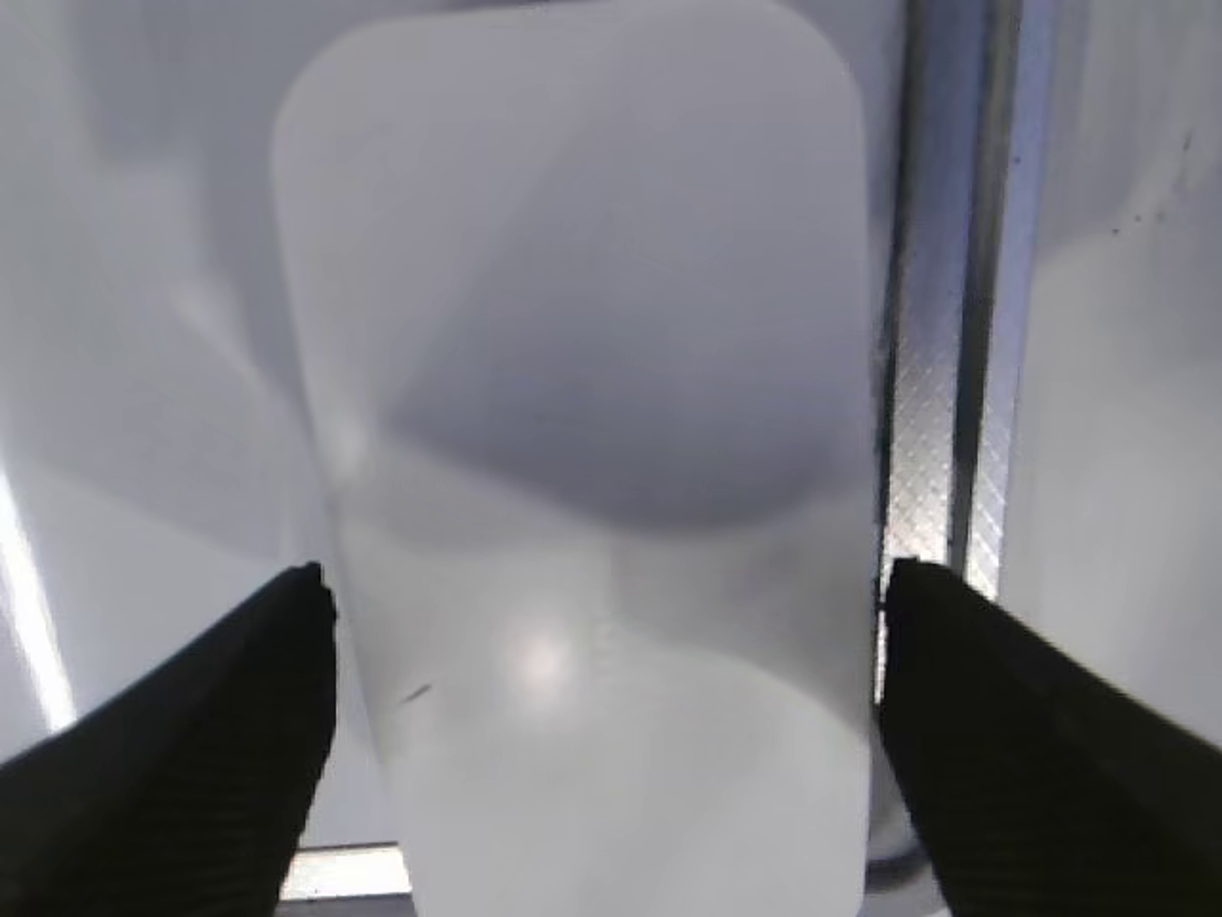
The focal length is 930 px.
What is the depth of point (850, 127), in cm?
12.9
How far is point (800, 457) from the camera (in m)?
0.144
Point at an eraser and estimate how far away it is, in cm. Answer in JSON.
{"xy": [575, 365], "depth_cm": 13.6}
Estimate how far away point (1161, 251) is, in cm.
14.5
